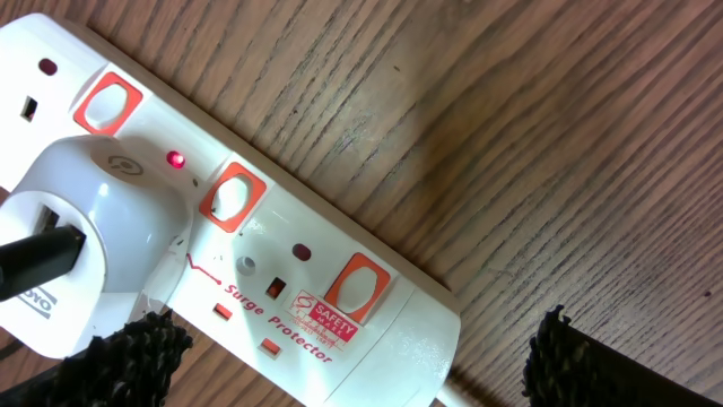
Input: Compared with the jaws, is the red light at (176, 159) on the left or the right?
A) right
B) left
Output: B) left
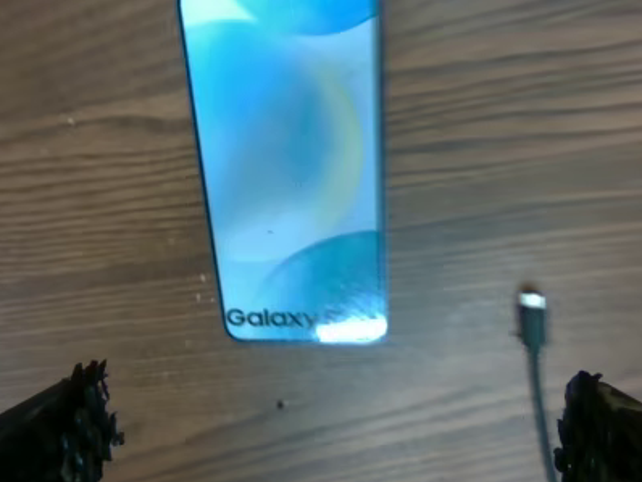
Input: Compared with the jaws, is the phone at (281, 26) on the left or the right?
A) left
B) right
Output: A) left
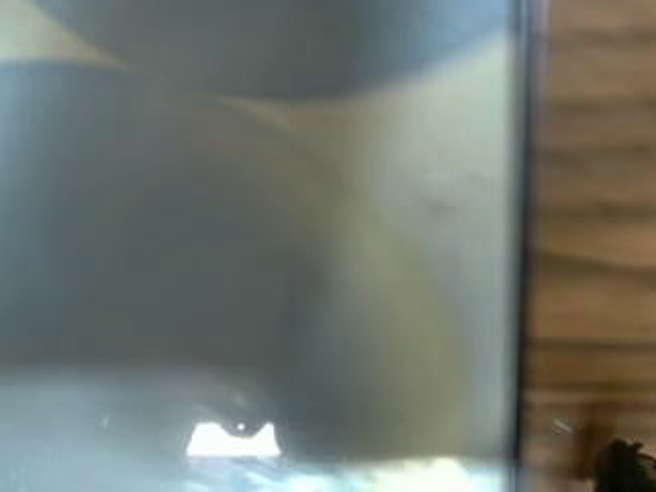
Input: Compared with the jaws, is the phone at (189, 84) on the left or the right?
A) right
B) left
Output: B) left
